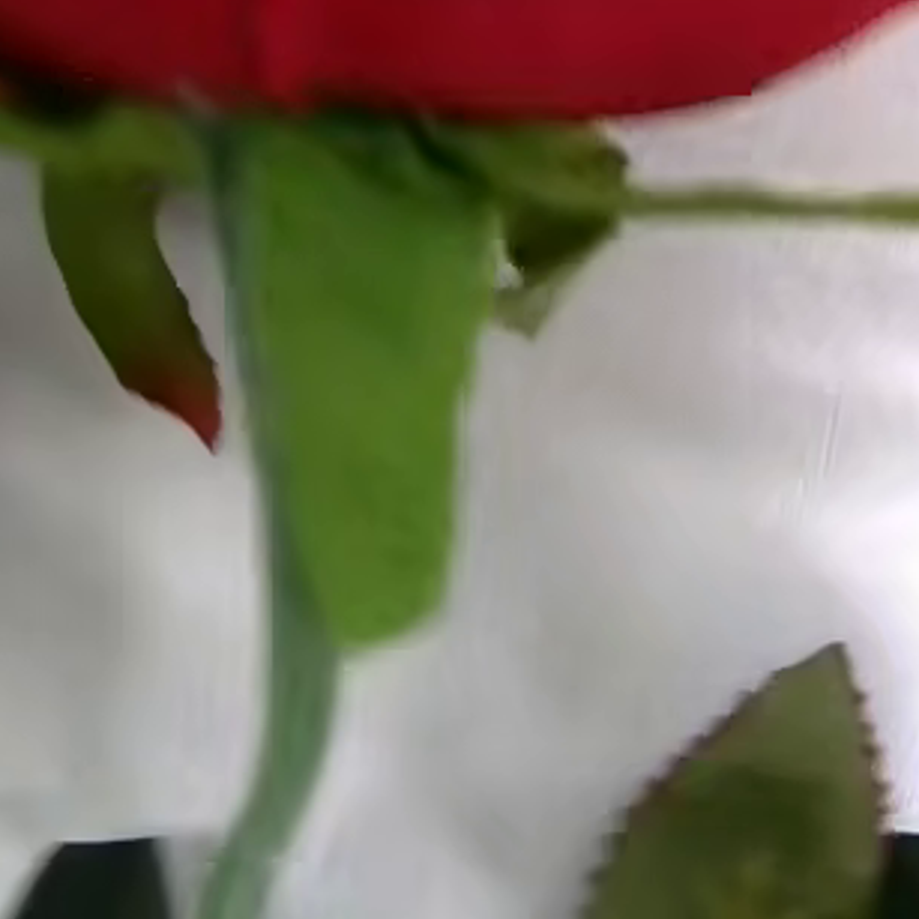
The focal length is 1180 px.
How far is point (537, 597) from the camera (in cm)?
10.3
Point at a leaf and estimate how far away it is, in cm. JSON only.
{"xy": [106, 243], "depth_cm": 9.9}
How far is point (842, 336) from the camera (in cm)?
10.0
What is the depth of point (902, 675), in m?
0.106
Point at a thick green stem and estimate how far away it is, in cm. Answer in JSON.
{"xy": [300, 701], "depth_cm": 10.6}
